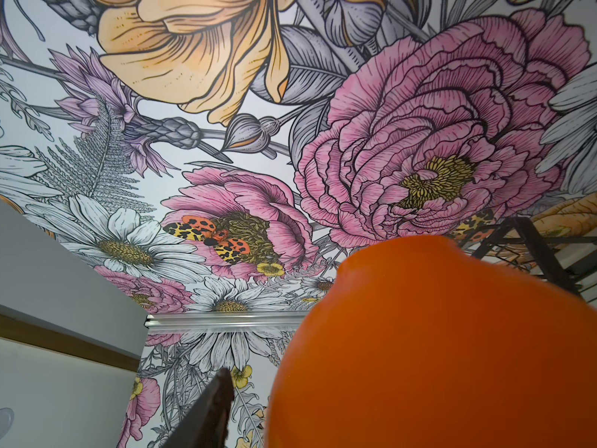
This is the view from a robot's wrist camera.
Query: Check if the surface at (x=397, y=153) is closer to camera than the surface at (x=372, y=425).
Result: No
Query: From where the camera is, is the surface at (x=405, y=136) the more distant one compared to the surface at (x=340, y=31)?
Result: Yes
Query: From the camera, how far is the surface at (x=2, y=22)? [inches]
Result: I'd estimate 8.4 inches.
Query: the depth at the surface at (x=364, y=40)? [inches]
Result: I'd estimate 8.9 inches.
Query: what is distance of the surface at (x=131, y=23) to the camera
[inches]
Result: Roughly 8.5 inches from the viewpoint.
Query: Next, the distance between the surface at (x=2, y=22) and the surface at (x=405, y=136). [inches]
Result: It's about 15.0 inches.
